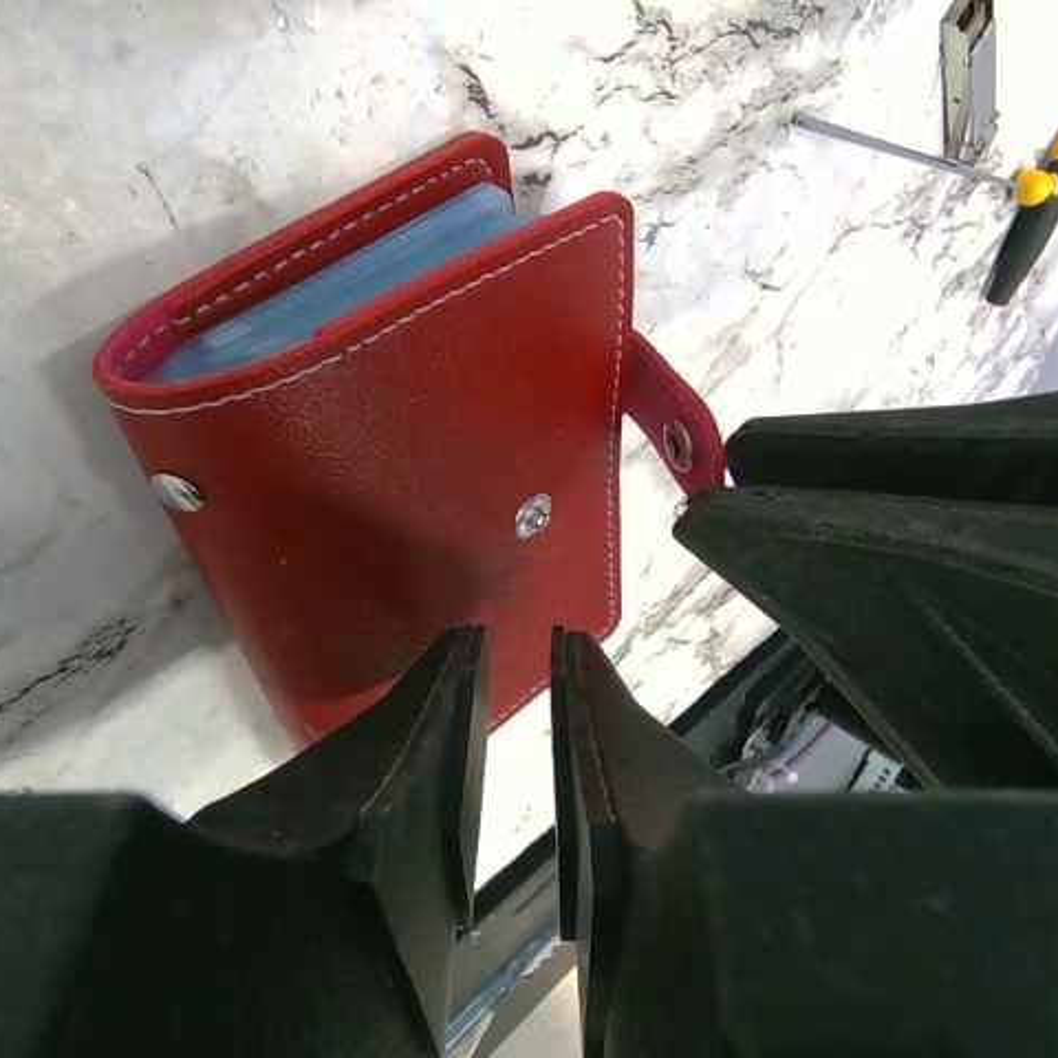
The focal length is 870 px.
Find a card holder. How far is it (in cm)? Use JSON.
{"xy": [397, 479], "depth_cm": 12.5}
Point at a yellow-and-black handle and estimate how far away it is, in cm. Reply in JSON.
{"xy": [1043, 192], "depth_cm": 35.0}
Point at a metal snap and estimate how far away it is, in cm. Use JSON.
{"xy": [177, 490], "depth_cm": 10.7}
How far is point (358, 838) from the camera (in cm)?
6.2
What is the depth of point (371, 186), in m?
0.121
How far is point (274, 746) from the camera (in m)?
0.169
